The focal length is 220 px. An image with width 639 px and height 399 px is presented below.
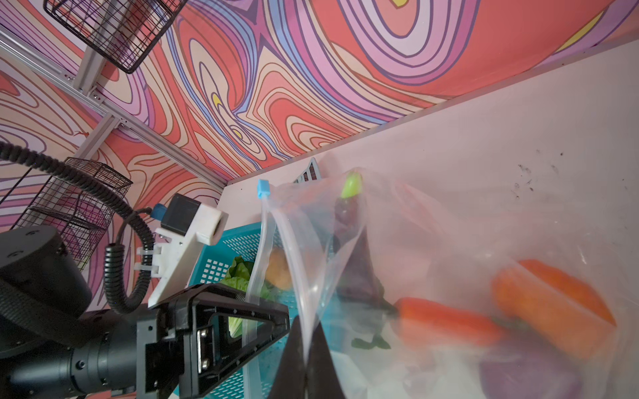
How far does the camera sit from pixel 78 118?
61.4 cm

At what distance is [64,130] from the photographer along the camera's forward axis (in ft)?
1.930

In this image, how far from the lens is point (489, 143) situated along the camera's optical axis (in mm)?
344

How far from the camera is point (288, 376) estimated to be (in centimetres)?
6.3

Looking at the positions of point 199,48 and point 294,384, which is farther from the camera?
point 199,48

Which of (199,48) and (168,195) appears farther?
(168,195)

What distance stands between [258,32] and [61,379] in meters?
0.504

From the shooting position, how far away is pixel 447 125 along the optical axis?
1.320 feet

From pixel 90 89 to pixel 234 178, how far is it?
453 millimetres

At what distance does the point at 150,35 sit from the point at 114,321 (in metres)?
0.523

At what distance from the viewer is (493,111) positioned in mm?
364

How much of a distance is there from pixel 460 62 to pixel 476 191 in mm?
226

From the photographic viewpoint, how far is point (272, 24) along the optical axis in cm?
41.0

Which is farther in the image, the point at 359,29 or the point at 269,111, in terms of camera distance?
the point at 269,111

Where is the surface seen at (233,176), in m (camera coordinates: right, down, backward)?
(-0.282, -0.082, -0.865)

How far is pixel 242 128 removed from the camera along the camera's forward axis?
2.119 ft

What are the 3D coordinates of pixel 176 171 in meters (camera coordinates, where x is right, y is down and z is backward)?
(-0.457, -0.091, -0.787)
